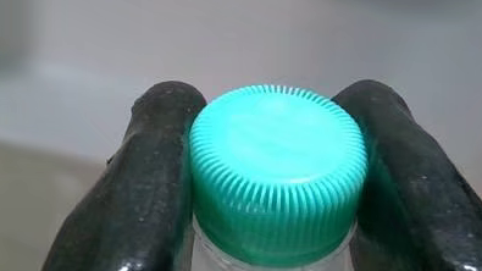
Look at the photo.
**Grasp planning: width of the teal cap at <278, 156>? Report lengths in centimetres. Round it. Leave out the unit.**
3

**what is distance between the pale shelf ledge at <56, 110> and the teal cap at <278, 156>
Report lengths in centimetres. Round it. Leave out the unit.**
28

